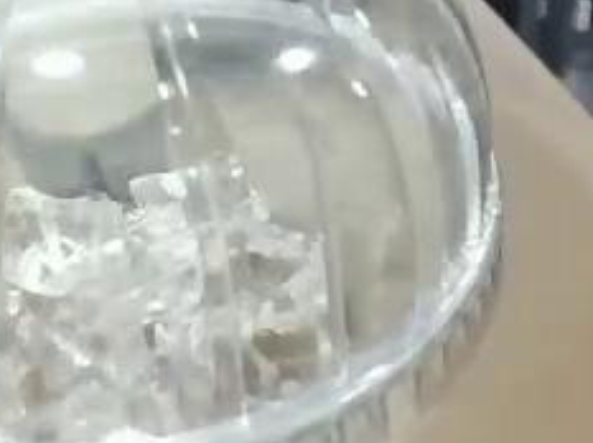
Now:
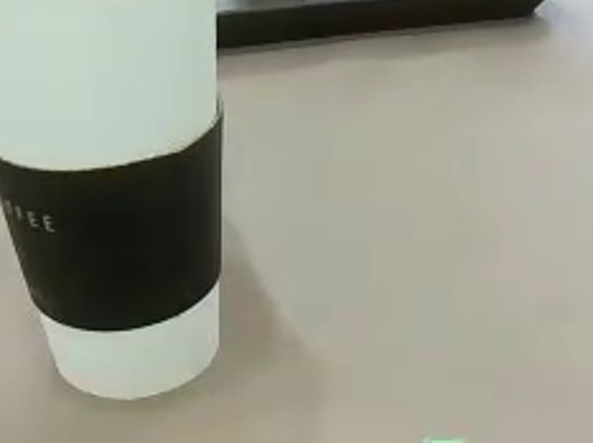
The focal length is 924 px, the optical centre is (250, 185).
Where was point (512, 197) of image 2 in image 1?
hidden
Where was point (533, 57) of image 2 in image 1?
hidden
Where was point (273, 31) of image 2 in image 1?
hidden
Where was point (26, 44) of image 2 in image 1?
out of view
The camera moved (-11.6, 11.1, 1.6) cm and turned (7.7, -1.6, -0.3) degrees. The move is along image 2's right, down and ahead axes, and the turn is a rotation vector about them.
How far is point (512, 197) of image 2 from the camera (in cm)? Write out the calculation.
In image 1: hidden, so can't triangulate
Estimated depth ≈ 40.8 cm
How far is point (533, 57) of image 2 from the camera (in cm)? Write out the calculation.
In image 1: hidden, so can't triangulate
Estimated depth ≈ 55.4 cm
